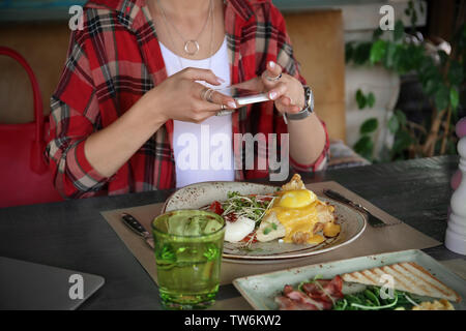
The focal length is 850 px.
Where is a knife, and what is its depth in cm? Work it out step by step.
Position in the image: (356, 206)
Edges: (324, 189), (384, 226)
Span in the image = √((384 − 324)² + (226 − 189)²) = 70 px
Real span ≈ 9.5 cm
Depth = focal length × real span / span in the image = 850 × 9.5 / 70 = 115.4 cm
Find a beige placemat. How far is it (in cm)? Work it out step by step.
Position in the image: (244, 269)
Edges: (123, 241), (437, 241)
Span in the image = 437 − 123 = 314 px
Real span ≈ 40.5 cm
Depth = focal length × real span / span in the image = 850 × 40.5 / 314 = 109.6 cm
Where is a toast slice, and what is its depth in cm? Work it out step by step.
Position in the image: (405, 280)
Edges: (343, 274), (460, 297)
Span in the image = √((460 − 343)² + (297 − 274)²) = 119 px
Real span ≈ 13.7 cm
Depth = focal length × real span / span in the image = 850 × 13.7 / 119 = 97.9 cm
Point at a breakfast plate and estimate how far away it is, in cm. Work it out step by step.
Position in the image: (269, 247)
Edges: (168, 200), (352, 241)
Span in the image = √((352 − 168)² + (241 − 200)²) = 189 px
Real span ≈ 24.9 cm
Depth = focal length × real span / span in the image = 850 × 24.9 / 189 = 112.0 cm
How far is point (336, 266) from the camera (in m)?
0.992
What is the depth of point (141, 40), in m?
1.460
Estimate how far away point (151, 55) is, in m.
1.463
